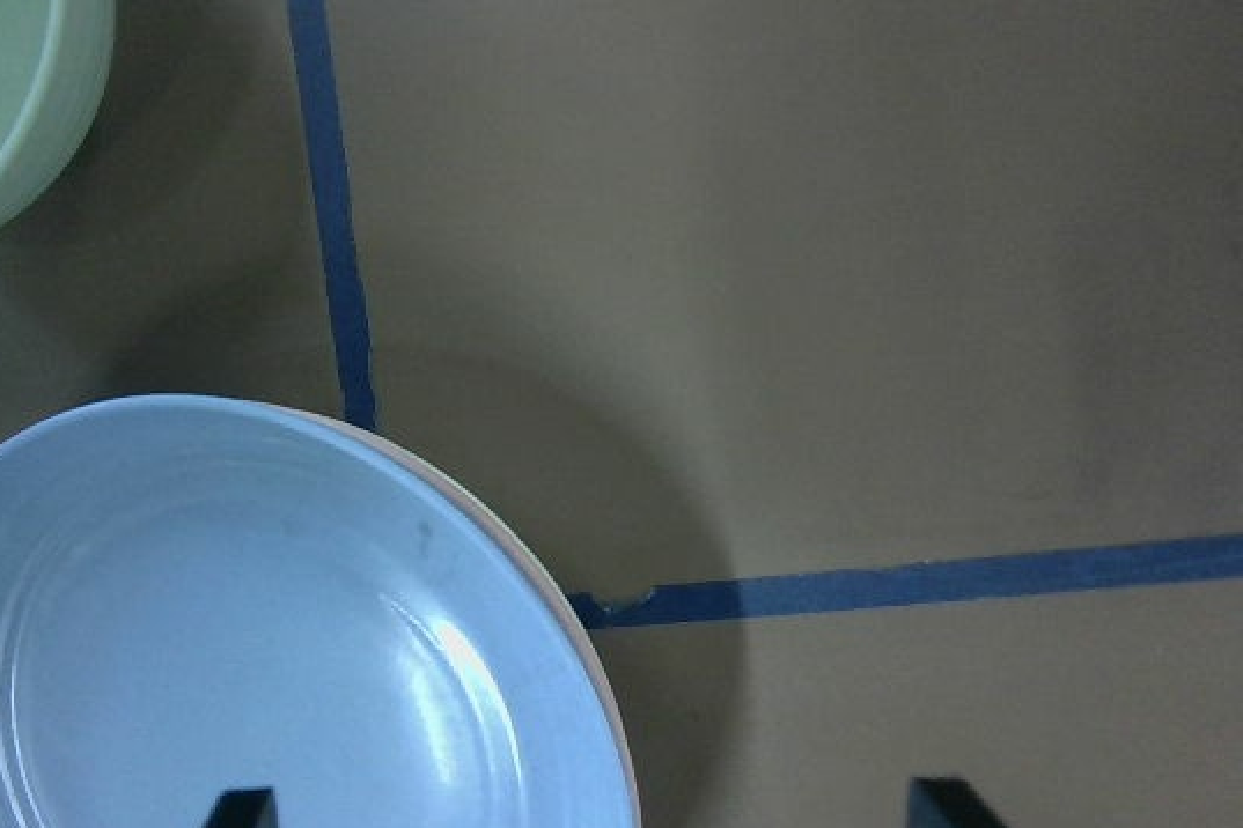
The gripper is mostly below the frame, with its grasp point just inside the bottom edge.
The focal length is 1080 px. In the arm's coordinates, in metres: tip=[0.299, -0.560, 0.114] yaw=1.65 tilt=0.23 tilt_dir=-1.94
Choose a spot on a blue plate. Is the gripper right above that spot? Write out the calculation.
Blue plate: at (174, 600)
Where the gripper would land: (651, 646)
Gap right in the image: about -0.127 m
Gap up in the image: about 0.011 m
Image right, in the arm's axes = (cos(yaw), sin(yaw)) = (cos(1.65), sin(1.65)) = (-0.079, 0.997)
Image up, in the arm's axes = (-sin(yaw), cos(yaw)) = (-0.997, -0.079)
Move = gap right * image right + gap up * image up = -0.127 * (-0.079, 0.997) + 0.011 * (-0.997, -0.079) = (-0.001, -0.127) m
Target = tip + move = (0.299, -0.560) + (-0.001, -0.127) = (0.298, -0.687) m
Distance to move = sqrt((-0.001)^2 + (-0.127)^2) = 0.127 m
Lined up (within 0.02 m)? 0.127 >= 0.02, so no
